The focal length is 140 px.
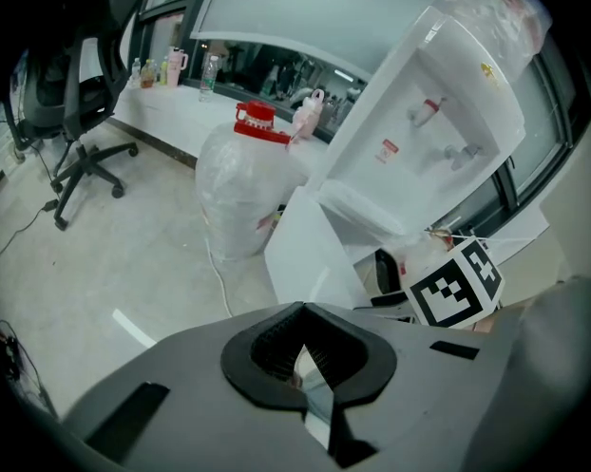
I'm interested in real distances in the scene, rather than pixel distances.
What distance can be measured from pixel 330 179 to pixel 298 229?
0.142 m

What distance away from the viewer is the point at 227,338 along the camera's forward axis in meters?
0.056

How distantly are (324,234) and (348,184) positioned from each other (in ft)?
0.405

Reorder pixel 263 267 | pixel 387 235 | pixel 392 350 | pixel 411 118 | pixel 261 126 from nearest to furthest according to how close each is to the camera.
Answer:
pixel 392 350 → pixel 411 118 → pixel 261 126 → pixel 387 235 → pixel 263 267

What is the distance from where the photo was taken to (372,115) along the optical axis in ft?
0.574

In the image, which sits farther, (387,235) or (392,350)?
(387,235)

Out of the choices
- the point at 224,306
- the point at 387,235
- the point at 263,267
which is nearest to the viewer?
the point at 387,235

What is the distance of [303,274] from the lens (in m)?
0.344

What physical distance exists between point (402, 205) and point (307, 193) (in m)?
0.222

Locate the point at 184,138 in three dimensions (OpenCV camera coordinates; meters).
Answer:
(-0.607, -0.529, 0.576)

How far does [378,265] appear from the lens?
64.5 cm

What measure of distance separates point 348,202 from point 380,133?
146 millimetres

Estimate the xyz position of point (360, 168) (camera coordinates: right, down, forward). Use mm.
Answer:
(132, -137, 260)

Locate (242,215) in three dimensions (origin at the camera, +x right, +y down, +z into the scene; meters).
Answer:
(-0.136, -0.054, 0.356)

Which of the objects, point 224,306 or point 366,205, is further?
point 224,306

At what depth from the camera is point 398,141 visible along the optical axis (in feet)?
0.652

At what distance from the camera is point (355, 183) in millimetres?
286

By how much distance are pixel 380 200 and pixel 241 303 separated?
0.543m

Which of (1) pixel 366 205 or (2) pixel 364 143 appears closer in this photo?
(2) pixel 364 143

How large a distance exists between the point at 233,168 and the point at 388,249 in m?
0.757

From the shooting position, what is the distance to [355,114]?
17.6 centimetres

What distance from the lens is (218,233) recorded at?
1.362ft

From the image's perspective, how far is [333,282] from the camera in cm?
26.0
